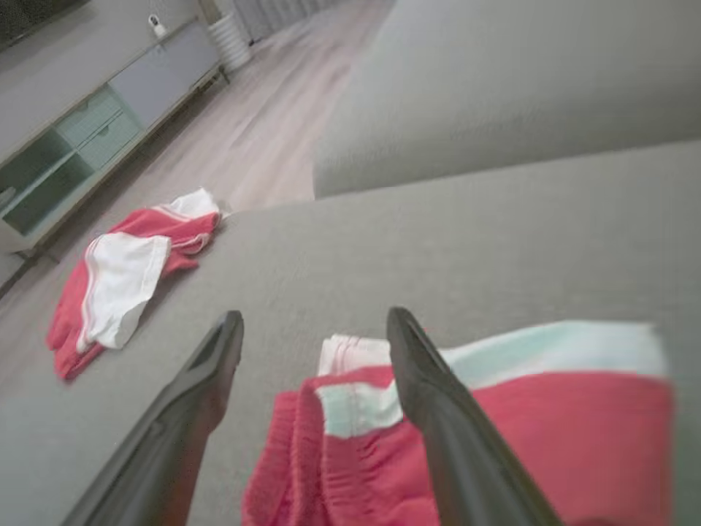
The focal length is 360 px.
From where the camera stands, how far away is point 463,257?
242 mm

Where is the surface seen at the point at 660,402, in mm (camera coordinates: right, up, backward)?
(95, -43, -115)

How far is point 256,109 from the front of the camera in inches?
81.31

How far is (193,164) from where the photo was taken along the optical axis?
186.6 cm

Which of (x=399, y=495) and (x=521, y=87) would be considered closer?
(x=399, y=495)

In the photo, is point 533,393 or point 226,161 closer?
point 533,393

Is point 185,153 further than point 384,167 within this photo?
Yes

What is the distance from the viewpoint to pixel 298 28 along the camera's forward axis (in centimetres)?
325.5

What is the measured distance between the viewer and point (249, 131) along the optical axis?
185.5cm

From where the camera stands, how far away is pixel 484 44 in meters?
0.504

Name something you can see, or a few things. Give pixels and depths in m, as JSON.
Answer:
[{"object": "smaller crumpled red garment", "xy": [542, 423], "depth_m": 0.115}, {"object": "low cabinet", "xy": [84, 138], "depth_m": 1.860}]

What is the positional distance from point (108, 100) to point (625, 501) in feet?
8.508

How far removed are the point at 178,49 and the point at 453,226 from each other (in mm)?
2881

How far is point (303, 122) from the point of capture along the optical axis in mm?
1635

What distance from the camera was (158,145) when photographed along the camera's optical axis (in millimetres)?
2486

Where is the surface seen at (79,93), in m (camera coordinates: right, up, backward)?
(-1.653, 1.050, -2.081)

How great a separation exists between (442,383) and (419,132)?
0.440m

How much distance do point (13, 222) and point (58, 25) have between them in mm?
1248
